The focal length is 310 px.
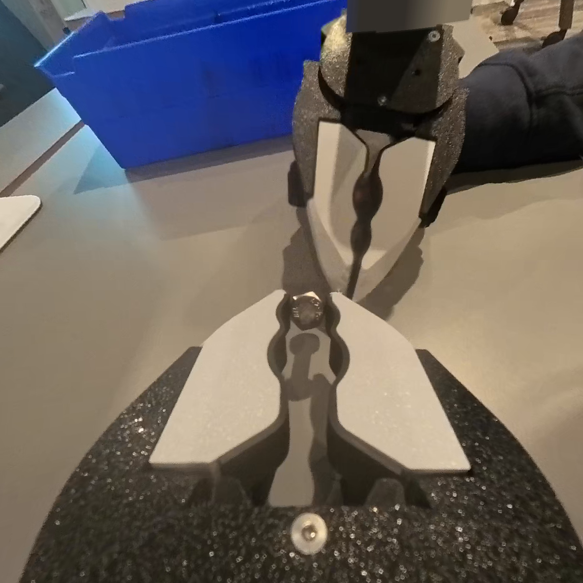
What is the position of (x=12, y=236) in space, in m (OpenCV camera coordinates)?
(-0.275, -0.051, 0.327)

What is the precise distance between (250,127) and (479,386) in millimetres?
335

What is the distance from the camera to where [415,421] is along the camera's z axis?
0.069 metres

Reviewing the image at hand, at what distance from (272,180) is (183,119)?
119mm

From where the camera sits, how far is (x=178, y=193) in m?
0.329

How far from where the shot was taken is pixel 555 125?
233mm

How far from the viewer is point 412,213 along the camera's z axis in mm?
163

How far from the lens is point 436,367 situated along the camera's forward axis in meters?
0.084

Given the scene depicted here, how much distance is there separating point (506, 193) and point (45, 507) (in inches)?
14.02

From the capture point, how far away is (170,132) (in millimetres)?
352

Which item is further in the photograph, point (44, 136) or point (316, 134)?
point (44, 136)

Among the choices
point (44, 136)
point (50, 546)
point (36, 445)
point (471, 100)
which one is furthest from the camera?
point (44, 136)

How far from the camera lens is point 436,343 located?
171 mm

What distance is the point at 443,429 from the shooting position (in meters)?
0.066

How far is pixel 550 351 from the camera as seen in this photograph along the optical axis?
155mm

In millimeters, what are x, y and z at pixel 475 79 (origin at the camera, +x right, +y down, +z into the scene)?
(139, -157, 241)

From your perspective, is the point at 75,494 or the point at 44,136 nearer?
the point at 75,494

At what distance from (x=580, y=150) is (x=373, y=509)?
326 millimetres

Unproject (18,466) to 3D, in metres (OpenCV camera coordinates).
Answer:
(-0.148, 0.097, 0.168)

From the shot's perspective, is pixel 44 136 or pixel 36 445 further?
pixel 44 136

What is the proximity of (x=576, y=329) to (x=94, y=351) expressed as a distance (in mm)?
294

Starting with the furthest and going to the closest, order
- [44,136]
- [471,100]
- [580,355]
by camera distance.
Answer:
[44,136] → [471,100] → [580,355]
